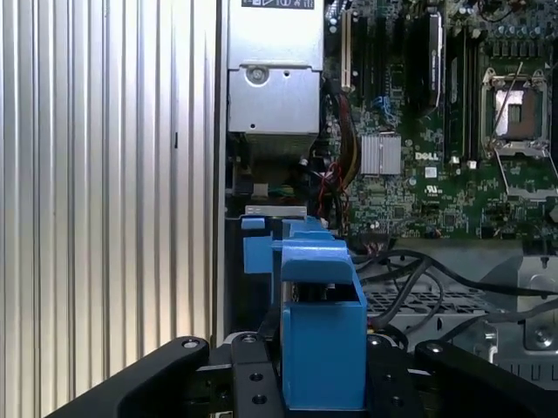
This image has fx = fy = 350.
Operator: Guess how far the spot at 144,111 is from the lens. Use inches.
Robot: That's 15.6 inches.
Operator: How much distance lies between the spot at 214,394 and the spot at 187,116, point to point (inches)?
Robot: I get 13.8 inches.
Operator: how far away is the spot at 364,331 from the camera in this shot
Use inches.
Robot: It's roughly 3.9 inches from the lens.
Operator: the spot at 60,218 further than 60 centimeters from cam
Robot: No.
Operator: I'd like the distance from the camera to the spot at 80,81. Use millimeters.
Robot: 391 millimeters.
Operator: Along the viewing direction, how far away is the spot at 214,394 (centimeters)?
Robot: Roughly 10.3 centimeters from the viewpoint.
